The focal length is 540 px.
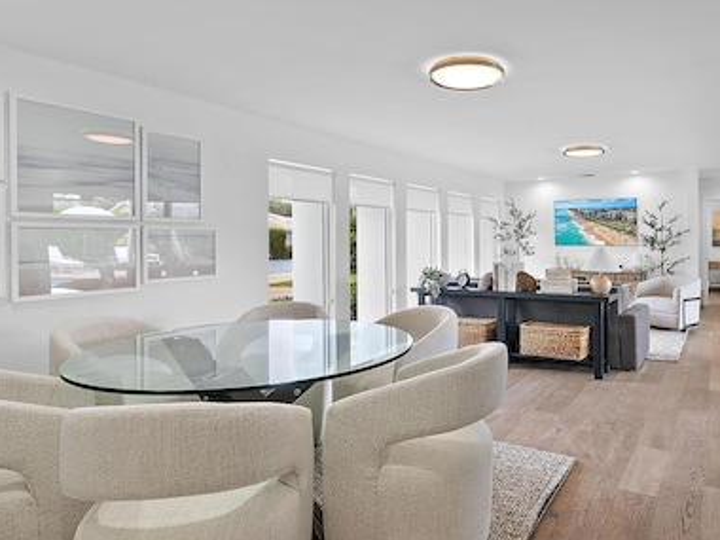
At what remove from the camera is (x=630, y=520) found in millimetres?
2256

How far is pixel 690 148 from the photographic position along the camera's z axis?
588 cm

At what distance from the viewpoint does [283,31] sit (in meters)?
2.95

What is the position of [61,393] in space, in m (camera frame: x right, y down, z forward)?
(-1.21, 0.51, 2.51)

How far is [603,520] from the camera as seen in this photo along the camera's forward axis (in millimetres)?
2277

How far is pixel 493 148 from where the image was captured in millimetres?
6207

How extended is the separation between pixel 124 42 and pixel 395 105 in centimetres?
196

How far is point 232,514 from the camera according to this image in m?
1.70

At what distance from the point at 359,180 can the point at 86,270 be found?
3.17 m

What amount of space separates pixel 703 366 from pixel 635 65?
3.16 meters

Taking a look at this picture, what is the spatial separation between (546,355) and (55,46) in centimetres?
432

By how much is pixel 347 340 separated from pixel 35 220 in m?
2.02

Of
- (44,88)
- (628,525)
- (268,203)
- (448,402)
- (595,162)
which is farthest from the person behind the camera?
(595,162)

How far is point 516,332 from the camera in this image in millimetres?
5241

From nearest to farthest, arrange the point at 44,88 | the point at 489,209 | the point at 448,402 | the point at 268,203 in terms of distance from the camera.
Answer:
the point at 448,402, the point at 44,88, the point at 268,203, the point at 489,209

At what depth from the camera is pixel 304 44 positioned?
3.12m

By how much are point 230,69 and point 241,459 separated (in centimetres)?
279

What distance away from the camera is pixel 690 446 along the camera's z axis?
294 cm

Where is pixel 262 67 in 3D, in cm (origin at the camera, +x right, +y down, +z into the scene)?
(-60, -131, 356)

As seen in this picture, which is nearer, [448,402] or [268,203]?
[448,402]

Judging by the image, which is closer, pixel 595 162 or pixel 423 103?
pixel 423 103

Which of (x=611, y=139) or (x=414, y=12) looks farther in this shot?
(x=611, y=139)

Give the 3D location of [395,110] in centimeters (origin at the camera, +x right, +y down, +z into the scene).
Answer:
(33, -136, 455)
